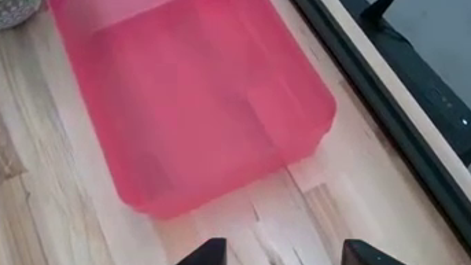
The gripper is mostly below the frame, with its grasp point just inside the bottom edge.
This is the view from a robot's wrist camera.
**Q: lateral offset of the pink tray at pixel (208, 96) from the end effector's fingertips.**
My estimate is 48 millimeters to the left.

**Quick check: fingertips to the pink tray, along the approach axis, how far?**
Approximately 353 millimeters.

